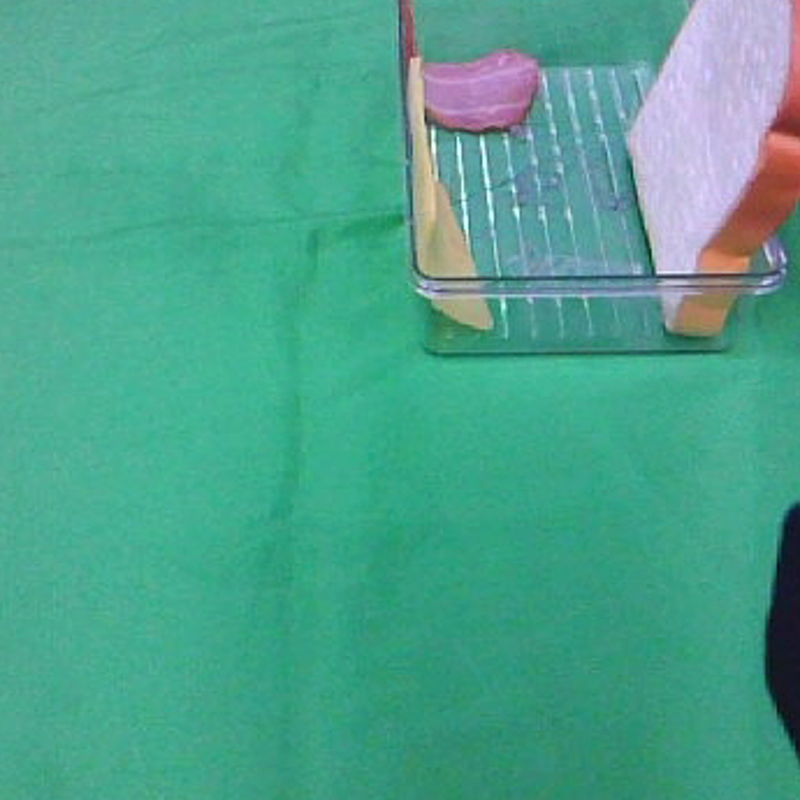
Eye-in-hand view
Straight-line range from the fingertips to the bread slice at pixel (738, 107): 32.2 centimetres.
